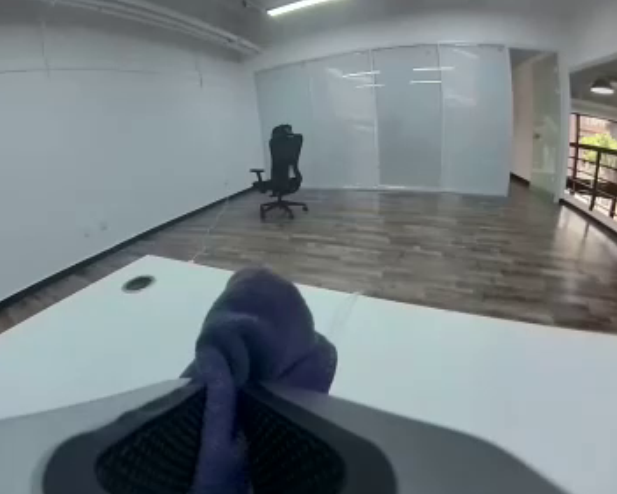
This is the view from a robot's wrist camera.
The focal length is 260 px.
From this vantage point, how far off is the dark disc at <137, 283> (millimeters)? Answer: 393 mm, roughly.
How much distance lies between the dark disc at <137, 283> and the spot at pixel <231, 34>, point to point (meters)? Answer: Around 4.091 m, point to point.
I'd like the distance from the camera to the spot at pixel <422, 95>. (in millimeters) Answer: The spot at pixel <422, 95> sits about 3635 mm away.
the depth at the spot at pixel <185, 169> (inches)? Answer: That's 125.3 in.
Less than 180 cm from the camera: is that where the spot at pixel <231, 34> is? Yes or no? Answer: no
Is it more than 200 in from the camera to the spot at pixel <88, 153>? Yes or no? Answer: no
